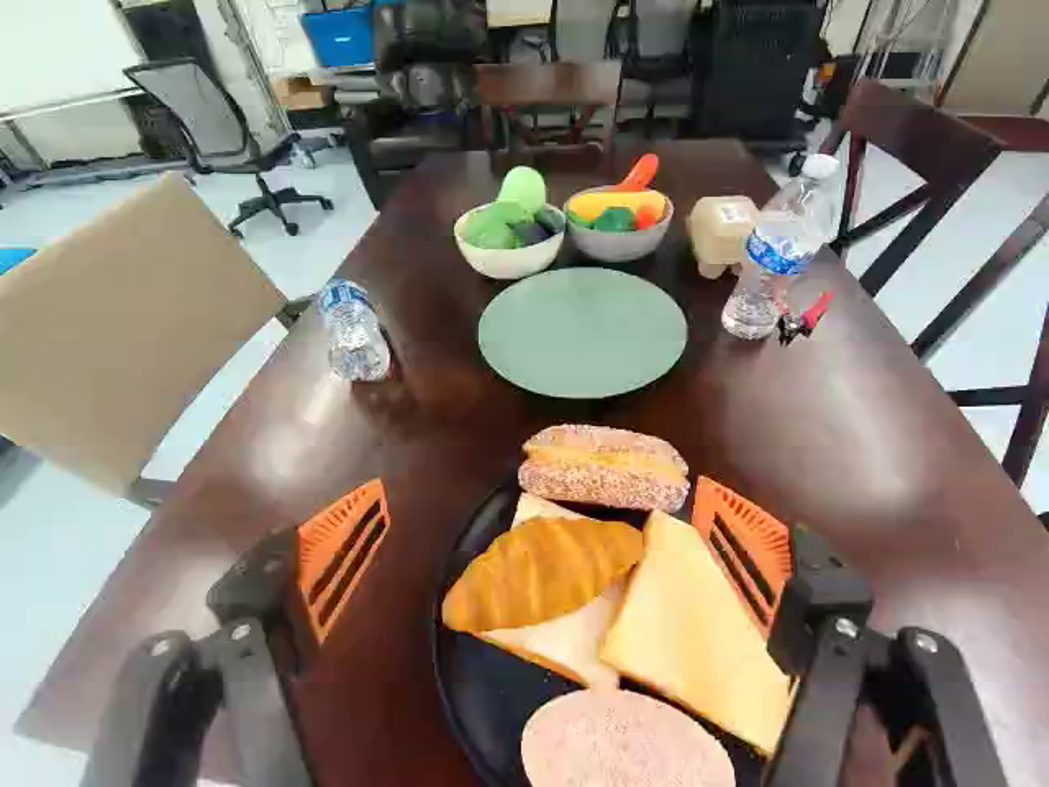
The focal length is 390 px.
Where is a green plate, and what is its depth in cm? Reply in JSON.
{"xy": [582, 333], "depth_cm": 48.6}
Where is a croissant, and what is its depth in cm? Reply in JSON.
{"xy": [544, 574], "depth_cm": 24.4}
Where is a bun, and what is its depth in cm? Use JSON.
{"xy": [605, 468], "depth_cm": 29.2}
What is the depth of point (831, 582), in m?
0.099
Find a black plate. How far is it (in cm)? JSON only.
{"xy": [494, 707], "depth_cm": 24.3}
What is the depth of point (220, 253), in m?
0.723
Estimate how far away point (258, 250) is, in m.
2.389
